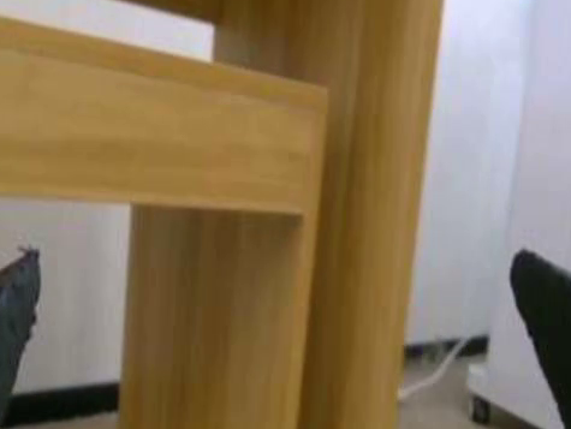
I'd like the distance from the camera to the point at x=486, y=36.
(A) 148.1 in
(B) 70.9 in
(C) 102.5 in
B
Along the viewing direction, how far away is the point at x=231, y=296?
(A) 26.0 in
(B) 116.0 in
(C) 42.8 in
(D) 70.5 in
A
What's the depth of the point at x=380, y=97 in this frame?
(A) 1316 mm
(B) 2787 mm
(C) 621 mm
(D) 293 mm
C
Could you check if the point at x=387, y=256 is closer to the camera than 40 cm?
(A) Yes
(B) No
B
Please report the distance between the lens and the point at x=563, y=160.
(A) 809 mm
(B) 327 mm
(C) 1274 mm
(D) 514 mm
C
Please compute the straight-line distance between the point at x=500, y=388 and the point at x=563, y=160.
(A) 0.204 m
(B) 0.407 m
B
